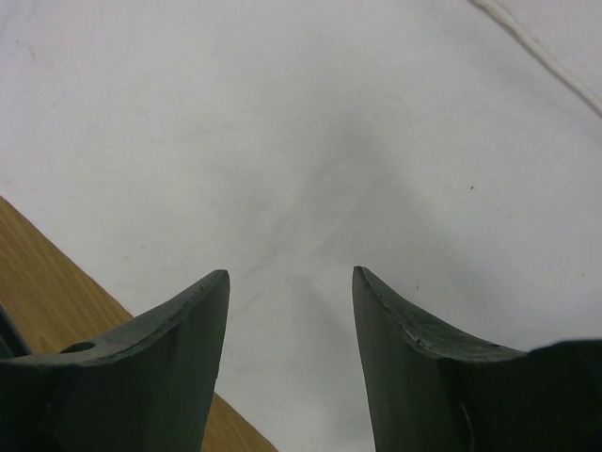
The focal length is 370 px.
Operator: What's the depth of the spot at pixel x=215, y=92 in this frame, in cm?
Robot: Around 23.8 centimetres.
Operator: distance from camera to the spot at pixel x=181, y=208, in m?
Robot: Around 0.255 metres.
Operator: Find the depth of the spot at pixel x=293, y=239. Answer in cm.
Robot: Around 23.7 centimetres.
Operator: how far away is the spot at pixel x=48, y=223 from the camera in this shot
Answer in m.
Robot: Around 0.287 metres.
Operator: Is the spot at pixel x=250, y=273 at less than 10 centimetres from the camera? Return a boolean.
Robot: False
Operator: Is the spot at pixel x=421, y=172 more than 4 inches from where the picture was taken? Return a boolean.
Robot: True
